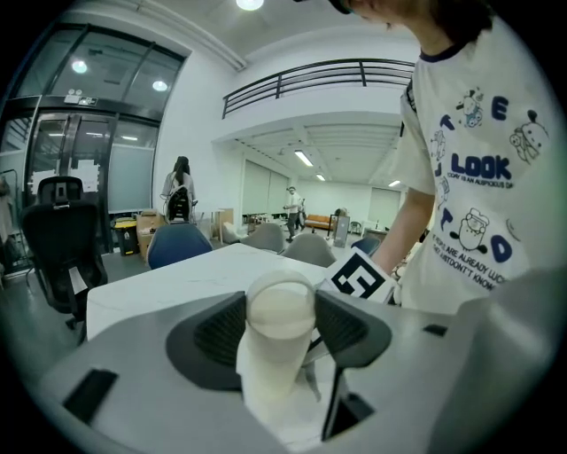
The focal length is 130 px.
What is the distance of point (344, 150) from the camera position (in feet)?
10.062

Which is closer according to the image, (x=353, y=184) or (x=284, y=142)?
(x=284, y=142)

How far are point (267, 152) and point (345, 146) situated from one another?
2423mm

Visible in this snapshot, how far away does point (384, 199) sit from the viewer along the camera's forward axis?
13.525ft

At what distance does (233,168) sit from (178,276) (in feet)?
11.793

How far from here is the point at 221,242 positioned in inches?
114.29

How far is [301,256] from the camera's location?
0.985m

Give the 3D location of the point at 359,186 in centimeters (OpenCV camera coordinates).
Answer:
(293.4, -150.9, 449.6)

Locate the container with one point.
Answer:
[280, 313]

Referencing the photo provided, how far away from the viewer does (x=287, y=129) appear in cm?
247.0

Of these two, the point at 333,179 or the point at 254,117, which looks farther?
the point at 333,179

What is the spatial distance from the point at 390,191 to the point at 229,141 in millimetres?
5519

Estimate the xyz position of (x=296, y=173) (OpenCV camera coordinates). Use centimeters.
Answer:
(62.5, -222.7, 531.7)

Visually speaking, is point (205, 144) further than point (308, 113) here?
Yes

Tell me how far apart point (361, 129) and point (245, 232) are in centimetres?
373.9

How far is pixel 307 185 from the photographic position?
17.135 ft

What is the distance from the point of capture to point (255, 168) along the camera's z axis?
4.123 meters

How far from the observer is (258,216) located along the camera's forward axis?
4.329m
